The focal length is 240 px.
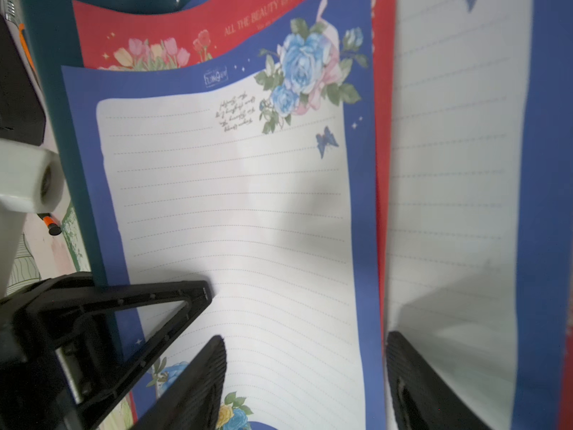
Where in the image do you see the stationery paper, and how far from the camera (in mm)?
[230, 223], 144 mm

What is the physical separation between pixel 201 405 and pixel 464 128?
116 millimetres

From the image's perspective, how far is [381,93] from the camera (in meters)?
0.084

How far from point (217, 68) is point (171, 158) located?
2.04 inches

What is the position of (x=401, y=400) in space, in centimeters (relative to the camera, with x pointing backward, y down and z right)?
(-8.1, 5.9, 4.0)

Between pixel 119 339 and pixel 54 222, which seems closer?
pixel 119 339

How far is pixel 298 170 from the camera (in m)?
0.111

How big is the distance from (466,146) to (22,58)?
0.559 m

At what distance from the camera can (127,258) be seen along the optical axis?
148 mm

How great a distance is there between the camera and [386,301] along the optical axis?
10.7cm

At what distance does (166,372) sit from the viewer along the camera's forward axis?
0.162 metres

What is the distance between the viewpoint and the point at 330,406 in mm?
137

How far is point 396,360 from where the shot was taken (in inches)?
3.29

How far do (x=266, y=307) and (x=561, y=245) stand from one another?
0.131 m

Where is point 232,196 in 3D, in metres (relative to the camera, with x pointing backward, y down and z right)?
(-0.138, -0.010, -0.030)

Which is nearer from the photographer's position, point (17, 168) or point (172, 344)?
point (17, 168)

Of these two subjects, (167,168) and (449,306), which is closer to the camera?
(449,306)

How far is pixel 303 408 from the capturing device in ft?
0.490
